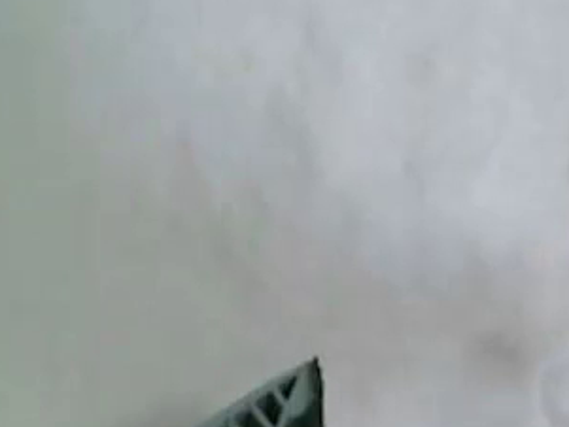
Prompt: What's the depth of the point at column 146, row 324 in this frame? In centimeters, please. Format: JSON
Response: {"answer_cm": 15.1}

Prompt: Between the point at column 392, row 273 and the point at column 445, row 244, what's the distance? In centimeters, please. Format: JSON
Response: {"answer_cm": 1.0}

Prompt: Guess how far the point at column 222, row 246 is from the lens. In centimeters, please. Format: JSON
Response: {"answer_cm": 14.8}

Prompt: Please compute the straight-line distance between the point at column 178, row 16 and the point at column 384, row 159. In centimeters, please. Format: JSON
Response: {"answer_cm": 4.3}

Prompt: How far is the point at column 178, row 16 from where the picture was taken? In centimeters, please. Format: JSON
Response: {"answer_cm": 15.0}

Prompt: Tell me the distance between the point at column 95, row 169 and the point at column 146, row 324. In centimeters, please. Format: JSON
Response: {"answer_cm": 2.8}

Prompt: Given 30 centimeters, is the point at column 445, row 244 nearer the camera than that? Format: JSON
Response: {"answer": true}

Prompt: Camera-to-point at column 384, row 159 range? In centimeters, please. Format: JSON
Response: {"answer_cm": 14.3}

